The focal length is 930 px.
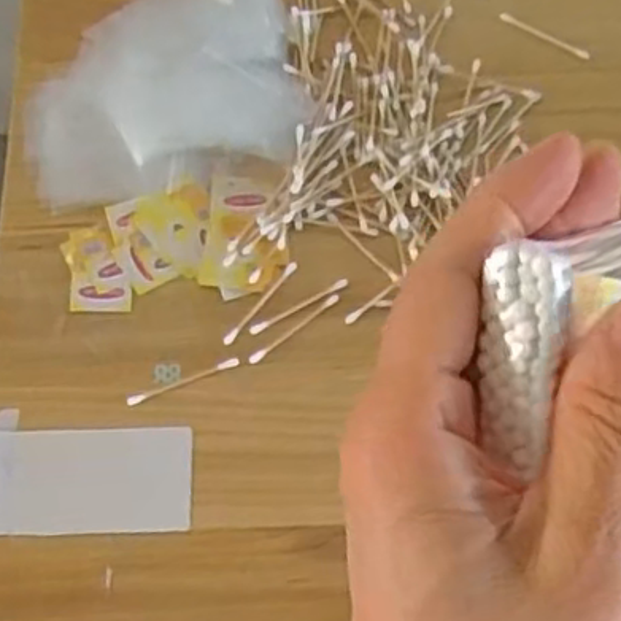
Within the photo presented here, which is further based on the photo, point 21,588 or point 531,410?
point 21,588

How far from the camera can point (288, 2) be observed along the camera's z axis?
70.6 cm

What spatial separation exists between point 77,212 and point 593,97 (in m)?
0.38

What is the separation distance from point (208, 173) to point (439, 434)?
1.521ft

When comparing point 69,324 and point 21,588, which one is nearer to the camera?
point 21,588

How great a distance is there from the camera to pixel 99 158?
2.090 ft

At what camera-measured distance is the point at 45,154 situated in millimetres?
640

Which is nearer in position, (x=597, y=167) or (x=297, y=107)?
(x=597, y=167)

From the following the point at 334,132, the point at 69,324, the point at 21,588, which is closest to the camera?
the point at 21,588

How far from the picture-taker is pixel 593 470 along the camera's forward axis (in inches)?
7.40

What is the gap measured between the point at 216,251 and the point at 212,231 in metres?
0.02

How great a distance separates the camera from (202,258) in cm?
60.9

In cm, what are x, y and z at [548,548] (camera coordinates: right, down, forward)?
(4.7, 4.7, 18.3)

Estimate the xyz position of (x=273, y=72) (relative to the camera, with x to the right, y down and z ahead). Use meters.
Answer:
(-0.026, -0.170, 0.668)

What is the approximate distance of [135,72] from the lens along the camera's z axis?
2.175 ft

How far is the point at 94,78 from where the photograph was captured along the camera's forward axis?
66.5 centimetres

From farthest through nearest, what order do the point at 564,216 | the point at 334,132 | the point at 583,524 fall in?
1. the point at 334,132
2. the point at 564,216
3. the point at 583,524

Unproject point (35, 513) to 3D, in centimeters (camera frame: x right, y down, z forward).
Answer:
(-16.0, 11.8, 52.5)

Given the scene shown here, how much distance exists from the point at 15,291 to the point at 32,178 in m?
0.09

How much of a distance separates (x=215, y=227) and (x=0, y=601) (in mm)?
269

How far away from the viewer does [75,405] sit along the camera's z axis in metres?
0.56

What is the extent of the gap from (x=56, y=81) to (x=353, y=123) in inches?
8.53

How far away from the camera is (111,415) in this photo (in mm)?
561
